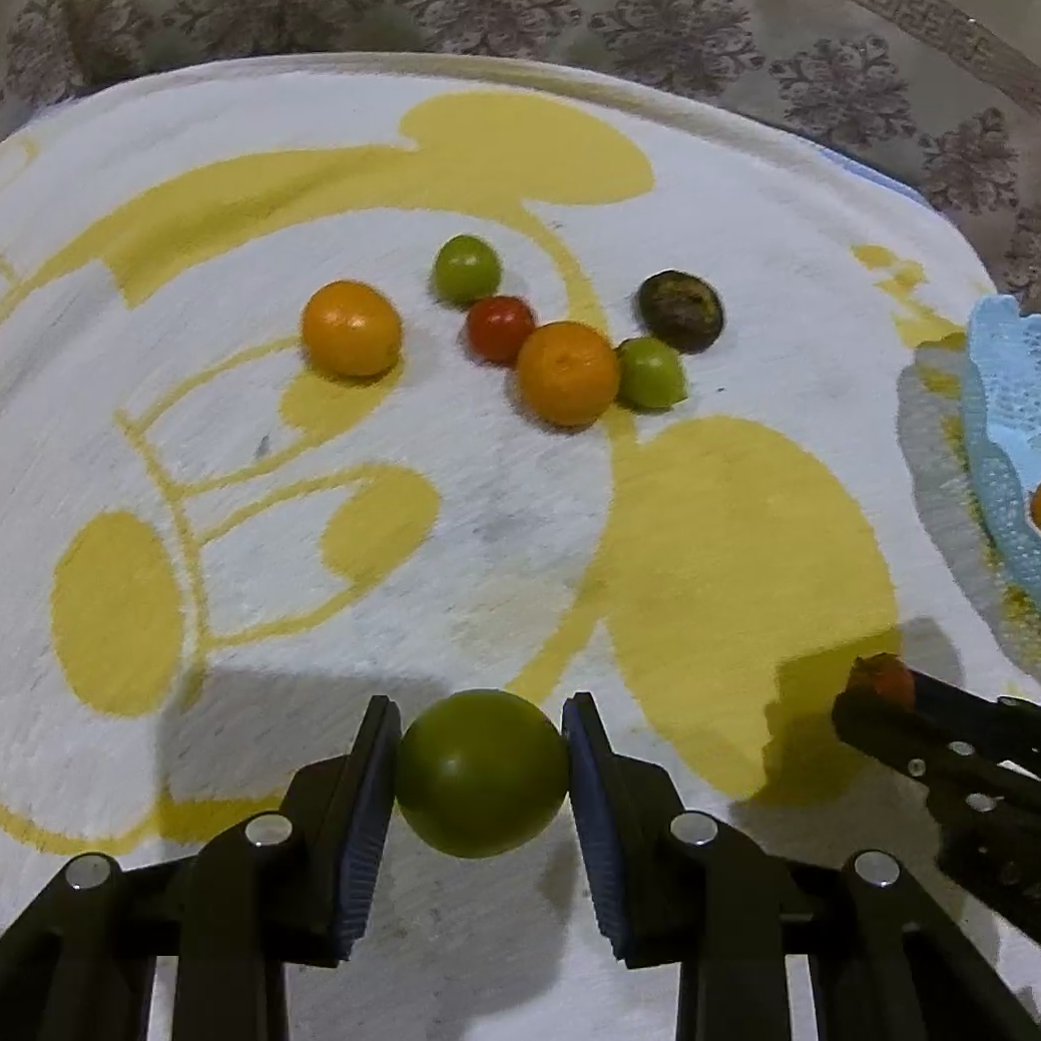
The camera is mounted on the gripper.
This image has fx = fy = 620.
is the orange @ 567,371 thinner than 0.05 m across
Yes.
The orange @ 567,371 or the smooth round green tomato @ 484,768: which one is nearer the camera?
The smooth round green tomato is nearer the lens.
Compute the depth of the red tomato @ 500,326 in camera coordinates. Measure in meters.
Depth: 0.225 m.
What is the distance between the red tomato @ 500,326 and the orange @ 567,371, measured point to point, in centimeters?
roughly 3.5 cm
